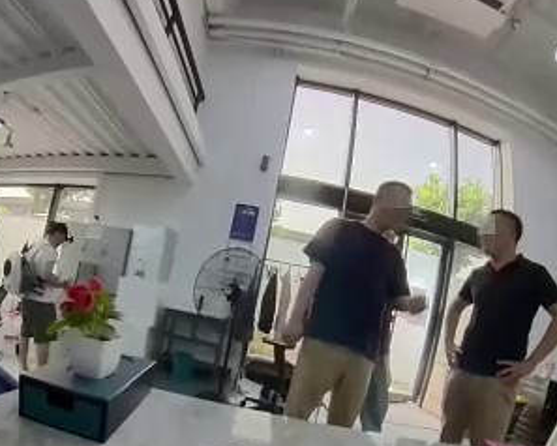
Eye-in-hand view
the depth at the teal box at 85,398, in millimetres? 261
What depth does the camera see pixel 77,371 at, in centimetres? 31.5
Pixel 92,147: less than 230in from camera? Yes
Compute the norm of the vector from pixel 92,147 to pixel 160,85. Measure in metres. 1.681
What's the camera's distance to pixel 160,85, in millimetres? 2243
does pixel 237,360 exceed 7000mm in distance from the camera No
